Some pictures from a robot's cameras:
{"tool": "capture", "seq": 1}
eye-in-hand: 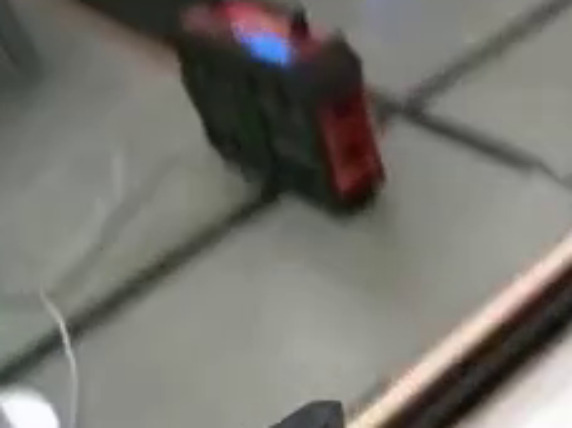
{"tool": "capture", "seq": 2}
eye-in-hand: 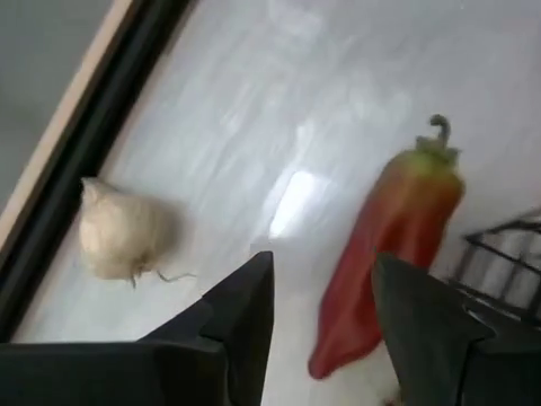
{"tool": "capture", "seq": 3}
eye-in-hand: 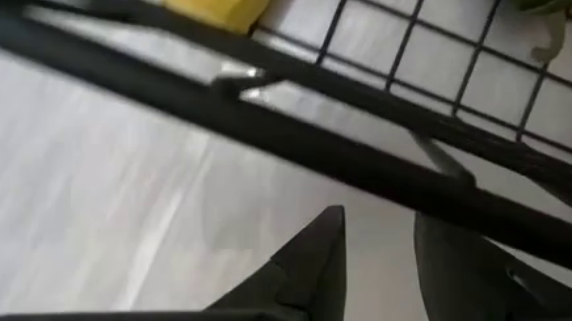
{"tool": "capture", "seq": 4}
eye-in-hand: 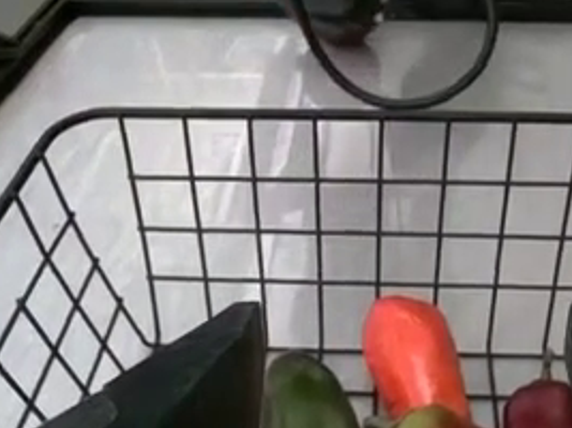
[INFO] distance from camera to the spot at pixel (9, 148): 0.52 m
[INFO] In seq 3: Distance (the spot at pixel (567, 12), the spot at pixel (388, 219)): 0.11 m
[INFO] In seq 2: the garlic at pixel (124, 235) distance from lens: 0.18 m
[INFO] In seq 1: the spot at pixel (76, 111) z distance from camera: 2.62 m
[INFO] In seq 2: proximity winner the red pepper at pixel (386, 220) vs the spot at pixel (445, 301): the spot at pixel (445, 301)
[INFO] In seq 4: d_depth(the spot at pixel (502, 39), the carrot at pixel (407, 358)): 0.29 m
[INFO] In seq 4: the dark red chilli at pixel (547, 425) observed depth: 0.27 m
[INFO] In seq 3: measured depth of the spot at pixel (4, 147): 0.17 m
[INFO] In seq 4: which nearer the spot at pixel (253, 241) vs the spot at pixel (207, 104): the spot at pixel (253, 241)
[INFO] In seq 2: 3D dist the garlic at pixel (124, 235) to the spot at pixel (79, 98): 0.09 m
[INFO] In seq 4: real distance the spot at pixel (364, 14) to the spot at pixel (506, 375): 0.23 m
